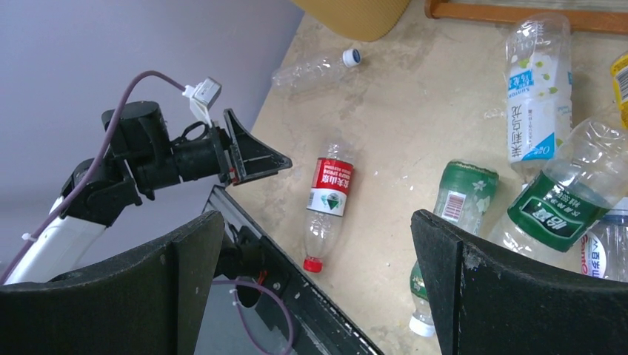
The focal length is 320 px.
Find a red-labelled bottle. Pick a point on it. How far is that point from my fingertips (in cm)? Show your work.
Where the fingertips would meet: at (316, 215), depth ≈ 15.0 cm
Red-labelled bottle: at (334, 164), depth ≈ 53.0 cm
Forward = object depth - fingertip depth = 53.0 - 15.0 = 38.0 cm
Right of the fingertips ≈ 2.5 cm
Down from the fingertips ≈ -4.4 cm
Straight-line distance = √(forward² + right² + down²) = √(38.0² + 2.5² + (-4.4)²) = 38.3 cm
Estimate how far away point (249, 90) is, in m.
0.819
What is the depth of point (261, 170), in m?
0.458
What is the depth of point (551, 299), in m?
0.061
